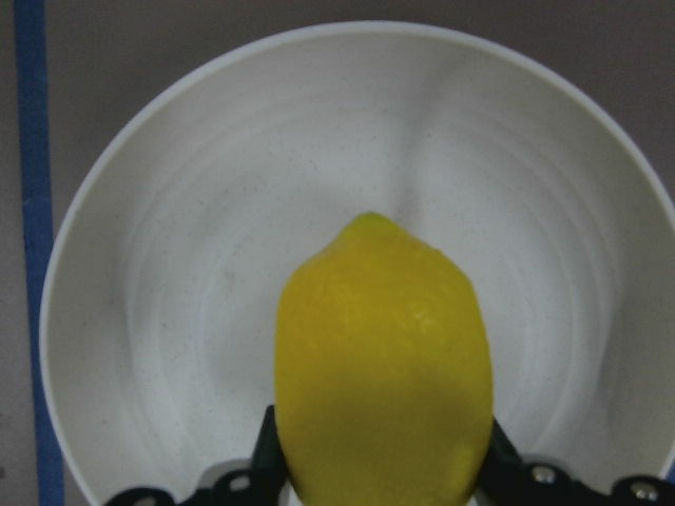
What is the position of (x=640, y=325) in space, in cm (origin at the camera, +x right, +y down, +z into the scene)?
(9.7, 2.3, 15.8)

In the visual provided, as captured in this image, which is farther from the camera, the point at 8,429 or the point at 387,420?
the point at 8,429

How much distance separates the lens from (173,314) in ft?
0.55

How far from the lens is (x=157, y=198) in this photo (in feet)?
0.51

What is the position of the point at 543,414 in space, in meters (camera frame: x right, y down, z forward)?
(0.072, 0.058, 0.174)

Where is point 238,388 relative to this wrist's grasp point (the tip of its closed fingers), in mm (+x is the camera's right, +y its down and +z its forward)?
(-48, -10, 14)

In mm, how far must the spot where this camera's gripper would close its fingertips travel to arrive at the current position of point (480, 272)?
63

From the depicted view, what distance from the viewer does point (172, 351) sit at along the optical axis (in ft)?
0.56

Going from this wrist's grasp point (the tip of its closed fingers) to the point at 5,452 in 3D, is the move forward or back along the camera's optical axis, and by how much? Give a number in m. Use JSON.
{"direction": "forward", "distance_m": 0.023}

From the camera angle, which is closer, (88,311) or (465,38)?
(465,38)

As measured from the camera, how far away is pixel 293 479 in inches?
4.96

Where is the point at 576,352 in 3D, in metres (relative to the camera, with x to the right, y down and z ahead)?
(0.082, 0.034, 0.169)

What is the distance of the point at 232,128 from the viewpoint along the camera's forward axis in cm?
15.1

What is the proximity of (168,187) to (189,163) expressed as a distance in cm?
1.0

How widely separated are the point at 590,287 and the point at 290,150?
0.358 ft

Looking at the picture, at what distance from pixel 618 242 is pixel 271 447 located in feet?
0.40

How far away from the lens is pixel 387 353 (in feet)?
0.38

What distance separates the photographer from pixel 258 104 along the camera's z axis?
0.15 m

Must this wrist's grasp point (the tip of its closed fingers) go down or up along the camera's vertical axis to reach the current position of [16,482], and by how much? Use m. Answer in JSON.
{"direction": "down", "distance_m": 0.030}

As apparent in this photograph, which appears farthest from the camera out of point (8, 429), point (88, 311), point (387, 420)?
point (8, 429)

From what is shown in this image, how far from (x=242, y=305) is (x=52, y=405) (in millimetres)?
64

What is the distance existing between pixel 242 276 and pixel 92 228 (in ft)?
0.16

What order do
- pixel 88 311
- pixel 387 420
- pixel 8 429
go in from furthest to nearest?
pixel 8 429, pixel 88 311, pixel 387 420

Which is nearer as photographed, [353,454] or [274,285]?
[353,454]

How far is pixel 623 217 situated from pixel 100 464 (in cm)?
18.3

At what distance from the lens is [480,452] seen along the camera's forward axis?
0.12 metres

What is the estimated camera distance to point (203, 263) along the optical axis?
0.544 ft
